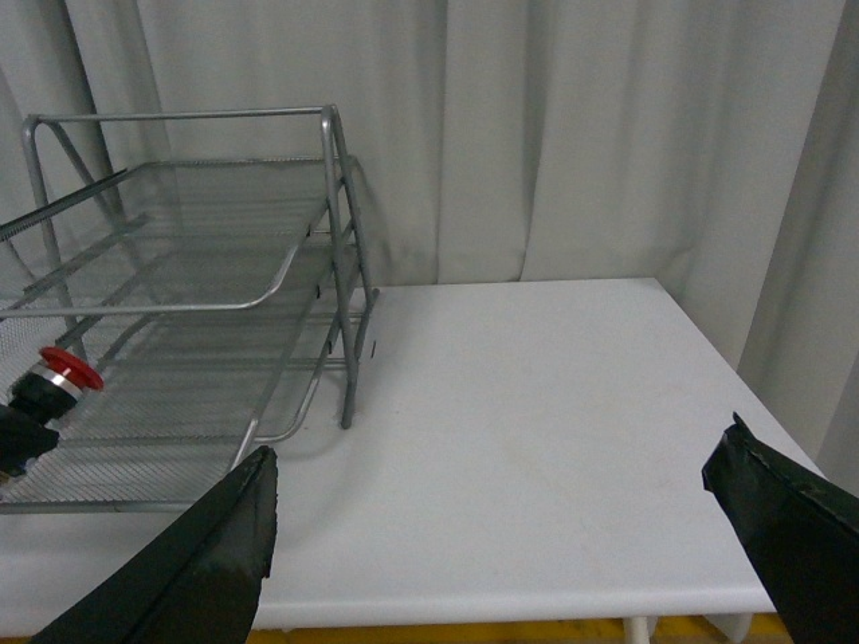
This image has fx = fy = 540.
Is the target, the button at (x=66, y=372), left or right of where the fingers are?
Left.
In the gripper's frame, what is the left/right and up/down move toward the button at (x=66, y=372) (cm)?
Left by 24.7 centimeters, down by 12.9 centimeters.
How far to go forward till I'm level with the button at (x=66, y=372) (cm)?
21.0 centimeters.
